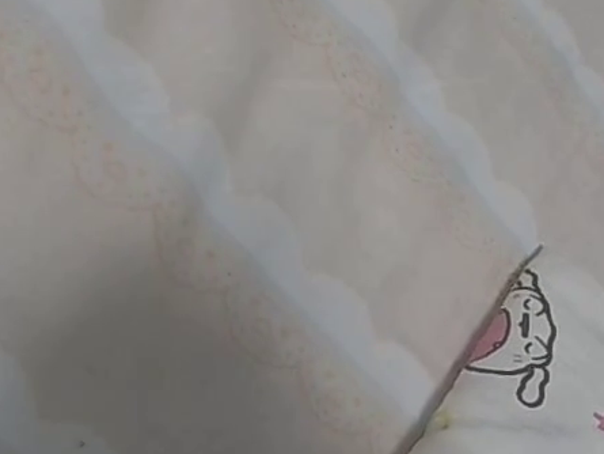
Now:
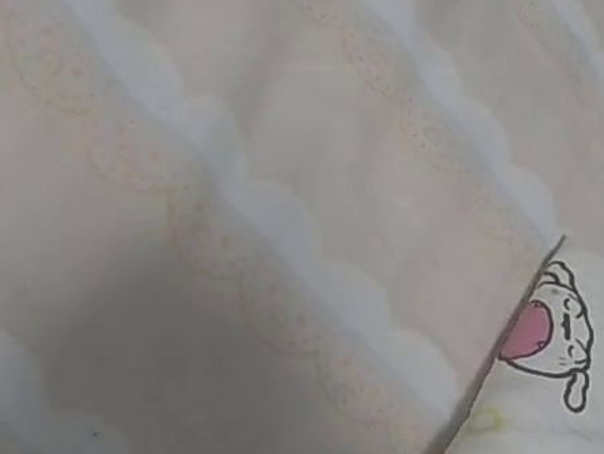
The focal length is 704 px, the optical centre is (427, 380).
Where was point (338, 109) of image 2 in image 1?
[321, 125]
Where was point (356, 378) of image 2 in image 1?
[337, 389]
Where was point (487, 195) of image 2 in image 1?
[468, 208]
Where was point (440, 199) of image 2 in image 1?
[421, 213]
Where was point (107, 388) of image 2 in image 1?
[94, 398]
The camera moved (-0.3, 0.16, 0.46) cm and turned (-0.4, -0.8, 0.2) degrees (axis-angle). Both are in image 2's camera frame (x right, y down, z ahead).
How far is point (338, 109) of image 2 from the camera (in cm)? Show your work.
Same point in image 1: (321, 125)
Lens distortion: too large to triangulate
Depth by eye ≈ 18.9 cm
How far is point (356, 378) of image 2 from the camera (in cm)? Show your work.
Same point in image 1: (337, 389)
Lens distortion: small
Corrected for the turn = (337, 389) rotated by (0.4, 0.8, -0.2) degrees = (347, 384)
Parallax in x = 347 − 356 = -9 px, too small to triangulate
Depth by eye ≈ 19.1 cm
